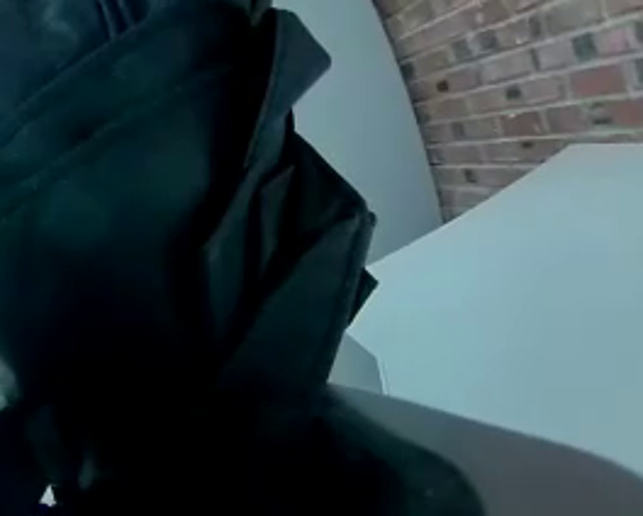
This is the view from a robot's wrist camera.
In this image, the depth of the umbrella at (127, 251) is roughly 6 centimetres.
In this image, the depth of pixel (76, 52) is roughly 5 centimetres.
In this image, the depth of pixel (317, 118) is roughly 83 centimetres.
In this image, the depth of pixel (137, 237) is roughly 6 centimetres.
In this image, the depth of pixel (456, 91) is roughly 90 centimetres.
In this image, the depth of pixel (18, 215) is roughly 5 centimetres.
